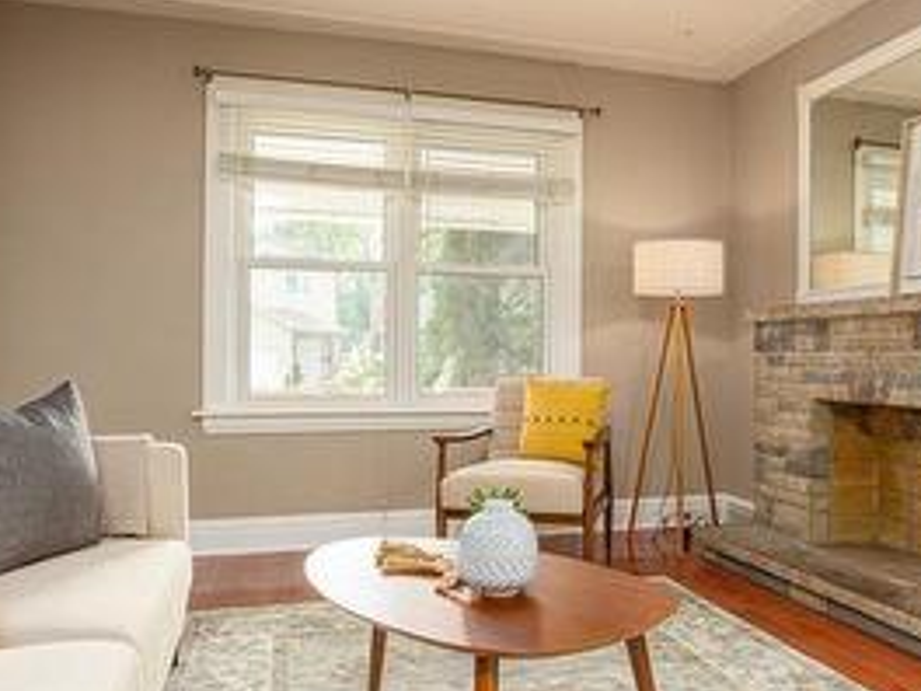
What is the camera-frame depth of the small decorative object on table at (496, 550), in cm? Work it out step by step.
Edge pixels: (497, 491), (496, 597)
True size across the view: about 23.6 cm
Apparent size = sqrt((497 - 496)^2 + (597 - 491)^2) = 106 px
Focal length: about 830 px
Depth = focal length * true size / apparent size = 830 * 23.6 / 106 = 184.8 cm
